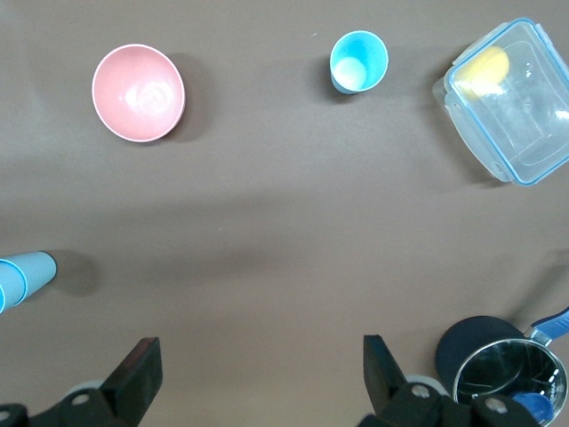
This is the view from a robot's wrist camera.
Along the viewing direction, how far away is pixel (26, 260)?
approx. 543 mm
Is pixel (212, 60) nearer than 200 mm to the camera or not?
no
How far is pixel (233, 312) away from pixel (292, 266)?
approx. 134 mm
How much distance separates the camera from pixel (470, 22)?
approx. 508 mm
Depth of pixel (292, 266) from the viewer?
approx. 585 mm
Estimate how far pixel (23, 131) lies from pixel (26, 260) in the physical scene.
approx. 210 mm
